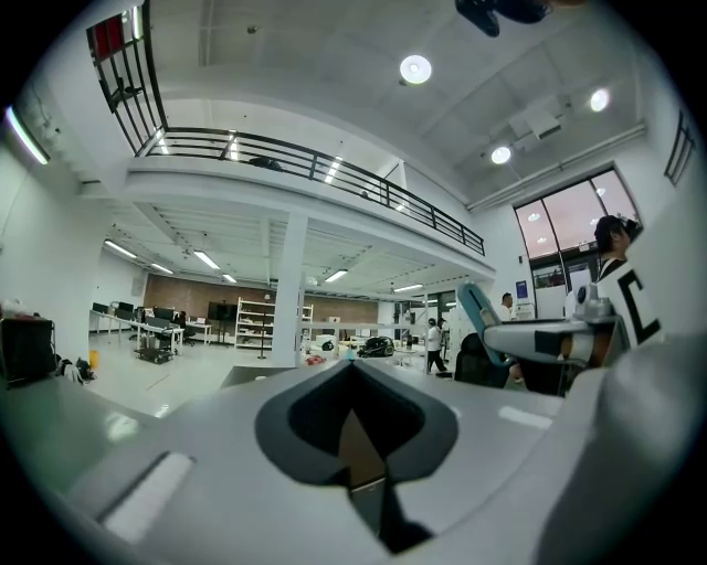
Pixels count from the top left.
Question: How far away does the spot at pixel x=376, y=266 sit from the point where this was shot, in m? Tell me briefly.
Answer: The depth of the spot at pixel x=376, y=266 is 4.11 meters.

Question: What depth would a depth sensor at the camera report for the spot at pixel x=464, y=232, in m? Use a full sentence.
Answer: Looking through the camera, the spot at pixel x=464, y=232 is about 3.86 meters away.

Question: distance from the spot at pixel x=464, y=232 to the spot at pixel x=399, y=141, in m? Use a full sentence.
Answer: The actual distance between the spot at pixel x=464, y=232 and the spot at pixel x=399, y=141 is close to 2.80 meters.

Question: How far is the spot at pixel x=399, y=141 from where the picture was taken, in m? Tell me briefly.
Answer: The depth of the spot at pixel x=399, y=141 is 2.95 meters.

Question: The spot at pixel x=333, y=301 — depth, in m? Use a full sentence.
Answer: Seen from the camera, the spot at pixel x=333, y=301 lies at a depth of 6.26 meters.

